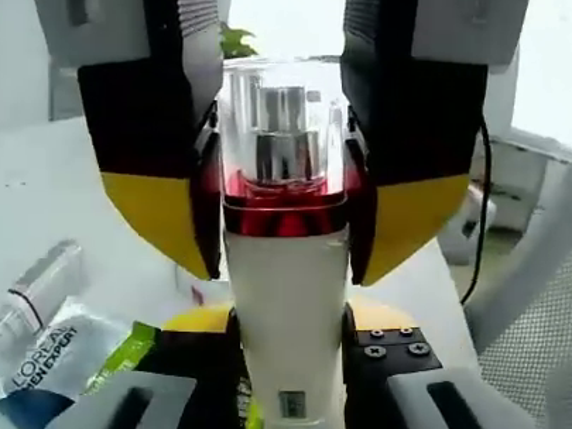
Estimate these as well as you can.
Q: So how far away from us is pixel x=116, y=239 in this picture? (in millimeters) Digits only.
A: 269
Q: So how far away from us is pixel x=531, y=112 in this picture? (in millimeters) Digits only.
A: 1630
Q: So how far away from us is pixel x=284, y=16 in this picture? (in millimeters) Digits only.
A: 1936
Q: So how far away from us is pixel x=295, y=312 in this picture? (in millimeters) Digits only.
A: 90
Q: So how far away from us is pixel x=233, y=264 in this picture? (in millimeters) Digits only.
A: 91
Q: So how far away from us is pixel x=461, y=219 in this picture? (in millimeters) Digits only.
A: 1279
